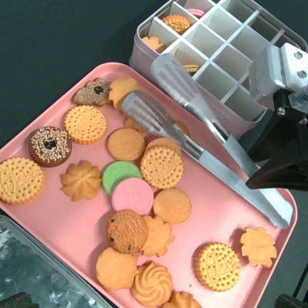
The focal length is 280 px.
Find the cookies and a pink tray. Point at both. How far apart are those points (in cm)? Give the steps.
Cookies: pixel (162, 167), depth ≈ 30.7 cm
Pink tray: pixel (71, 224), depth ≈ 28.2 cm
Gap in the image plane ≈ 10.9 cm
Depth gap = 30.7 - 28.2 = 2.5 cm
Straight-line distance = √(gap in the image plane² + depth gap²) = √(10.9² + 2.5²) = 11.2 cm
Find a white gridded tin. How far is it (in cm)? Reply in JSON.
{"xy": [239, 64], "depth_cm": 35.9}
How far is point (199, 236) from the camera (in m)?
0.307
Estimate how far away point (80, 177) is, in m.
0.295
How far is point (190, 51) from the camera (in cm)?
34.2
